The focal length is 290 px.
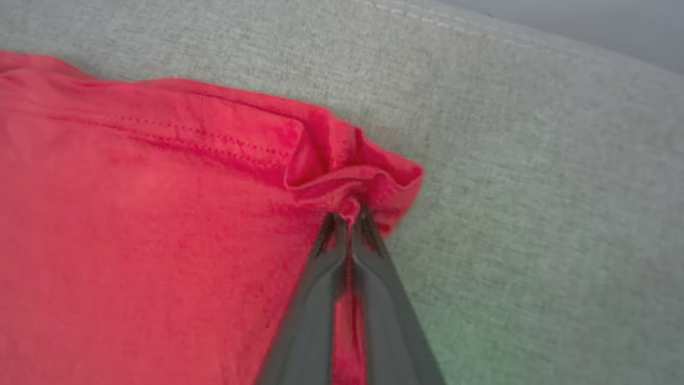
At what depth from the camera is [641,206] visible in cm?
11.0

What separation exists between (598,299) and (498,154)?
6.7 centimetres

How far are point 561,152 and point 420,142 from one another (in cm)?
5.7

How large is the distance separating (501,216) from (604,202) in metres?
0.042

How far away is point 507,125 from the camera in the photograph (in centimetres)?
11.9

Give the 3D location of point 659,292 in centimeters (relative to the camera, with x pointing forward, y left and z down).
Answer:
(10.4, -12.3, 3.9)

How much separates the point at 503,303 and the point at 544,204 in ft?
0.140

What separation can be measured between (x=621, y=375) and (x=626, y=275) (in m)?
0.037

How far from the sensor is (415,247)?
0.110 metres

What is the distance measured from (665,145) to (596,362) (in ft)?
0.302

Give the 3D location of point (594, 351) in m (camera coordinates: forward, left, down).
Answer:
(0.102, -0.094, 0.059)

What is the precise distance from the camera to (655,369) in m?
0.099

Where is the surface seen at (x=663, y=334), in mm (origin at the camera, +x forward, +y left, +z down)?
(101, -123, 54)

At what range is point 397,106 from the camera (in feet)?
0.402

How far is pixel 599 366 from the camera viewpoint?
0.331ft

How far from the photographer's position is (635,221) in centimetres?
10.9

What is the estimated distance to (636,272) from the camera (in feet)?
0.347

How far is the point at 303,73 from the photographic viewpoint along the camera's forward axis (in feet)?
0.414
